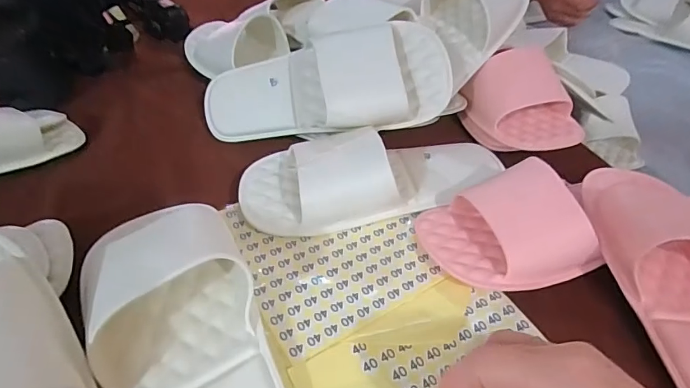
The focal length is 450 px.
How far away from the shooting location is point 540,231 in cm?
33.8

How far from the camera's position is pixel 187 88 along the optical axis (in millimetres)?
526

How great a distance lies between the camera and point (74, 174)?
425mm

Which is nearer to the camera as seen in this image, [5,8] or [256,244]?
[256,244]

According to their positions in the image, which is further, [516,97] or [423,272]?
[516,97]

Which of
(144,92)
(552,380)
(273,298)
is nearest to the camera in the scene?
(552,380)

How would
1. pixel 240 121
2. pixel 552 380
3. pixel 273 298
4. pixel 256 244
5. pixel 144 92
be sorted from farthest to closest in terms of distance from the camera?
pixel 144 92, pixel 240 121, pixel 256 244, pixel 273 298, pixel 552 380

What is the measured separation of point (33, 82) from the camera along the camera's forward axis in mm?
495

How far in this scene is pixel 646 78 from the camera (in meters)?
0.821

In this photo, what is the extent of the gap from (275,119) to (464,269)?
0.241 meters

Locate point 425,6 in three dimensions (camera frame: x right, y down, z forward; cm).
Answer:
(9.0, -20.9, 49.8)

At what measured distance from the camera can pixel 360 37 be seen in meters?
0.413

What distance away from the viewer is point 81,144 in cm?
44.7

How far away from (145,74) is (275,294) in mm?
368

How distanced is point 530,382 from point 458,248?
161 millimetres

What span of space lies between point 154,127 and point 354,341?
0.320 meters

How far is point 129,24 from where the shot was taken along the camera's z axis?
625mm

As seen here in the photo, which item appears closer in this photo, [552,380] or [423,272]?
[552,380]

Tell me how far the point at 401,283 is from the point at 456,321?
0.049m

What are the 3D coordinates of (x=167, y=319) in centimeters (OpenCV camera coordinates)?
(-11.9, 8.5, 30.0)

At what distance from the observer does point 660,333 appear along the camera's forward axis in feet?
1.007

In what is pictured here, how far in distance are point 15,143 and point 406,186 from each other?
1.162ft

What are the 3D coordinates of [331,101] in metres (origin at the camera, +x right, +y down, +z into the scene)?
(-0.012, -0.082, 0.395)
